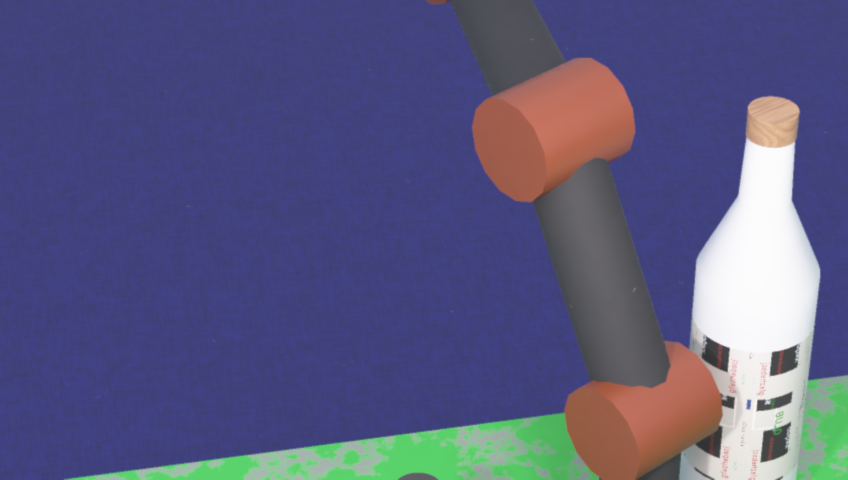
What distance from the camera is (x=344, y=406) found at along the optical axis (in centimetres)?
263.3

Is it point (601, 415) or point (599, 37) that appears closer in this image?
point (601, 415)

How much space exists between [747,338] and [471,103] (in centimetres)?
184.6

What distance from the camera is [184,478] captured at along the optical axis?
1498mm

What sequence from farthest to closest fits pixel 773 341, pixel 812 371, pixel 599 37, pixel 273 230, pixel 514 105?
pixel 599 37, pixel 273 230, pixel 812 371, pixel 773 341, pixel 514 105

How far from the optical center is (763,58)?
10.755 feet

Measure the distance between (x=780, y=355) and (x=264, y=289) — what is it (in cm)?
151.5

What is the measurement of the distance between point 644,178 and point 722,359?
1658mm

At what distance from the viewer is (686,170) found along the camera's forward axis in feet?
9.966

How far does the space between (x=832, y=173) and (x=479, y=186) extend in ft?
1.580

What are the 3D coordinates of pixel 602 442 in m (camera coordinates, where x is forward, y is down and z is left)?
(1.337, 0.122, -0.107)

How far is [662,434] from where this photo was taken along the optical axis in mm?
1321

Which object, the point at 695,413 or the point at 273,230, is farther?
the point at 273,230

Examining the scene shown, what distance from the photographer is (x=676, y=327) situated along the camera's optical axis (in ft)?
9.031

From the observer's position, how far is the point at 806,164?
304.7 cm

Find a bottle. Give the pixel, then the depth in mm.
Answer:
[756, 312], 1346 mm

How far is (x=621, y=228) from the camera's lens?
1.314 metres

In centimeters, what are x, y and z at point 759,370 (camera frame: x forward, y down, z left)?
(137.2, 8.0, -20.7)
